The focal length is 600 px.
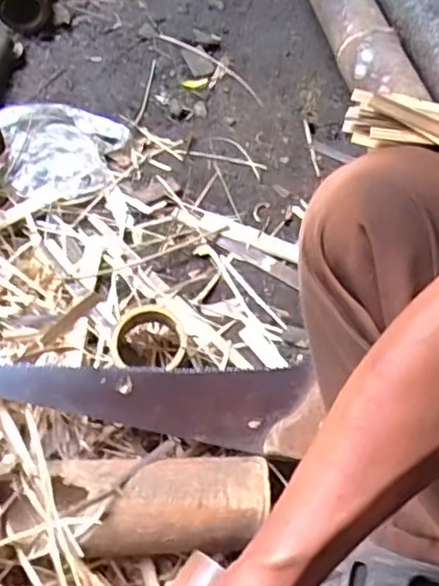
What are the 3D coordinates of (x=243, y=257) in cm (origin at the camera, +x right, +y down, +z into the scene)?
(3.2, -4.7, 78.7)

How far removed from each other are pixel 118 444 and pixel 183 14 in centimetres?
78.7

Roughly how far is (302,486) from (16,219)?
627mm

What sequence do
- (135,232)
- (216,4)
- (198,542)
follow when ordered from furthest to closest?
(216,4)
(135,232)
(198,542)

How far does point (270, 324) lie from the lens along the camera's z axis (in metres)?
0.734

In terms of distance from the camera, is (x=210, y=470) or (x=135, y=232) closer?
(x=210, y=470)

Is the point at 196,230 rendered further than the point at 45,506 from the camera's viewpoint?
Yes

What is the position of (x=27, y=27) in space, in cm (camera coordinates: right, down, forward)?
(-32.7, -45.3, 101.0)

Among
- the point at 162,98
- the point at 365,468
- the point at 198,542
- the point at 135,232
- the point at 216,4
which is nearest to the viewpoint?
the point at 365,468

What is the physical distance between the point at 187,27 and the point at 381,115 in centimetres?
50.7

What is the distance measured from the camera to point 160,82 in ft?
3.176

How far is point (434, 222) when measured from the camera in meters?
0.334

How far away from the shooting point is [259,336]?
0.726 meters

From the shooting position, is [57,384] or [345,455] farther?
[57,384]

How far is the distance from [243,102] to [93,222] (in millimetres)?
324

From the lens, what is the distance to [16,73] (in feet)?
3.241

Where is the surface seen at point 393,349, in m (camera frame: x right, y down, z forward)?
(0.082, 0.026, 0.286)

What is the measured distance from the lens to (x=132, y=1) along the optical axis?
43.20 inches

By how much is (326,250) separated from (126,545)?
35.0 cm

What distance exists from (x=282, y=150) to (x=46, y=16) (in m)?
0.485

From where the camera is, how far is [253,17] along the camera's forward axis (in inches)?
42.34

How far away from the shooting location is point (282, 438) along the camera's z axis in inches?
24.25

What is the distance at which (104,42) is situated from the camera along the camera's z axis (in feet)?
3.365
